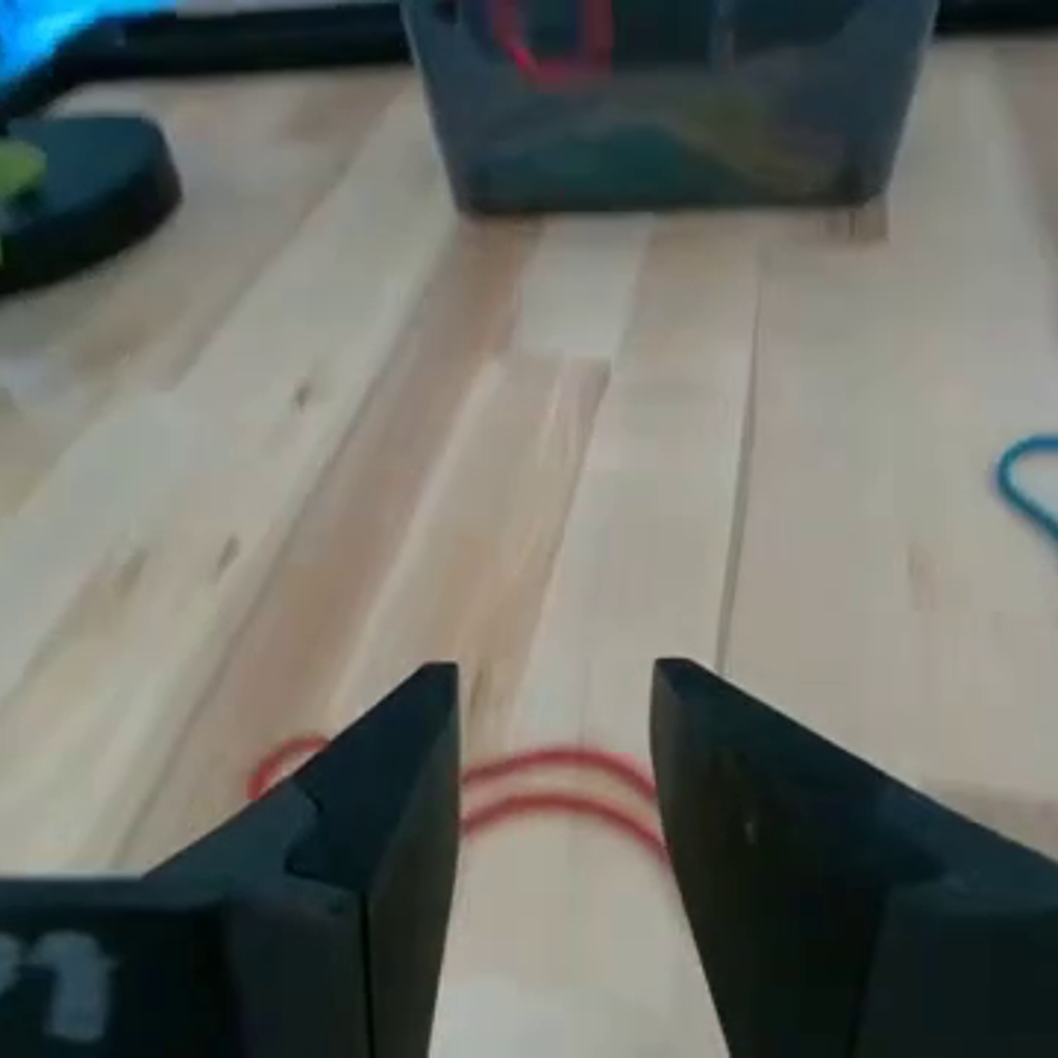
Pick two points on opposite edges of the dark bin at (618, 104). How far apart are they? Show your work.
Real size: about 17.6 cm
Edges: (433, 107), (906, 107)
Size in the image = 906 - 433 = 473 px
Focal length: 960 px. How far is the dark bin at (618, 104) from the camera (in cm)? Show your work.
Distance from the camera = focal length * real size / size in the image = 960 * 17.6 / 473 = 35.7 cm
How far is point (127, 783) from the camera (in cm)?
22.2
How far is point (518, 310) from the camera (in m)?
0.348
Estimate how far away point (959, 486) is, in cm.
25.4
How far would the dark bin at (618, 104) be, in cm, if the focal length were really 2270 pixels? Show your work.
Distance from the camera = focal length * real size / size in the image = 2270 * 17.6 / 473 = 84.5 cm
